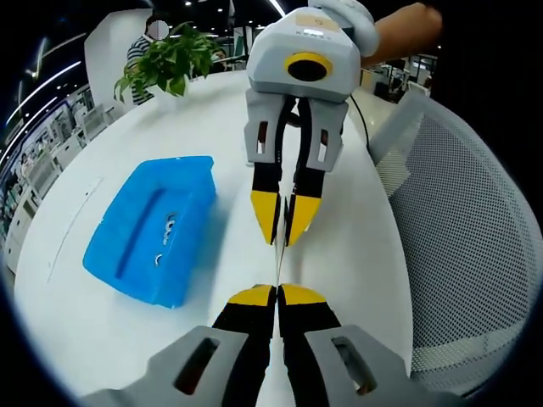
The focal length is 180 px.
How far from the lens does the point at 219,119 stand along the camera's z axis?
1.344ft

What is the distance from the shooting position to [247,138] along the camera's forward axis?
0.135 metres

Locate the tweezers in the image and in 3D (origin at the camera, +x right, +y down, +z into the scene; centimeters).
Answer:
[277, 265], at (0.3, 5.8, 16.3)

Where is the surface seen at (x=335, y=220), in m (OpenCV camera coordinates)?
(0.070, 0.019, 0.199)

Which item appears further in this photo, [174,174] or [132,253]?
[174,174]

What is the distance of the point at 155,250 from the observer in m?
0.167

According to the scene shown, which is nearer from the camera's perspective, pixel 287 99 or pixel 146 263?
pixel 287 99

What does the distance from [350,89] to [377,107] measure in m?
4.342

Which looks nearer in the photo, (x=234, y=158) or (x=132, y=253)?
(x=132, y=253)

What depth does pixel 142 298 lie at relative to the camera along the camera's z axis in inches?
3.51

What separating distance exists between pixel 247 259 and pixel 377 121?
10.716ft

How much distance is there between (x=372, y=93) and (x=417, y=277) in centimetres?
561.9

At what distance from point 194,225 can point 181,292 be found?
0.071 m

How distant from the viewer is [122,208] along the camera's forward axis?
0.166 metres

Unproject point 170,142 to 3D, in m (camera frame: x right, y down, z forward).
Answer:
(-0.239, -0.141, 0.340)

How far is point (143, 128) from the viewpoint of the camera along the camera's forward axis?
1.447ft

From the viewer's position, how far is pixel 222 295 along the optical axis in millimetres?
143

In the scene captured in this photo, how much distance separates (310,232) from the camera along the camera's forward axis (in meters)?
0.189
